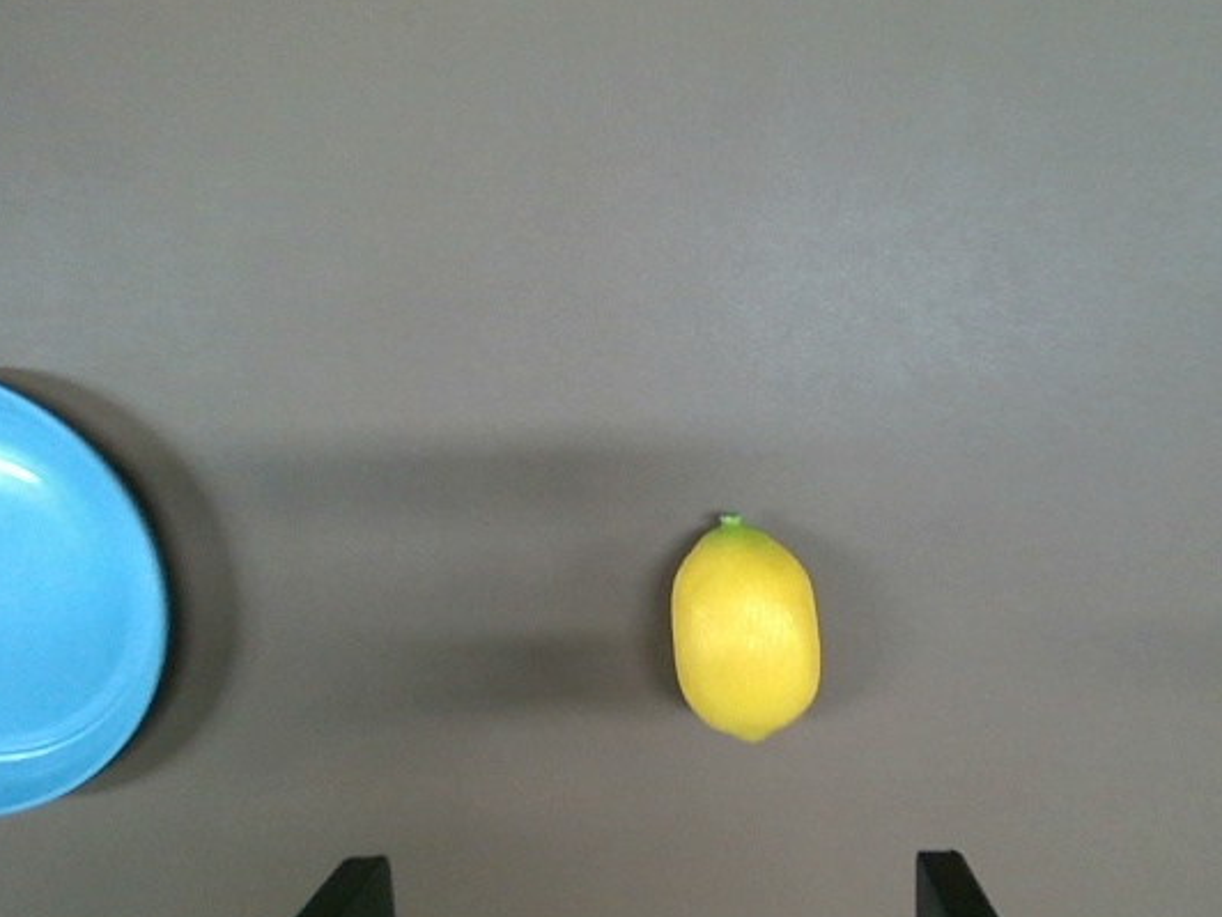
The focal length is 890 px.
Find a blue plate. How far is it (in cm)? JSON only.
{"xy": [70, 571], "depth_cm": 38.8}
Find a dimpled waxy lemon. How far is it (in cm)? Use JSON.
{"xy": [747, 651], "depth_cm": 33.7}
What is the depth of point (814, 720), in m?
0.407
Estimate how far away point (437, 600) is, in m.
0.398
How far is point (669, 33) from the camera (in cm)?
35.4
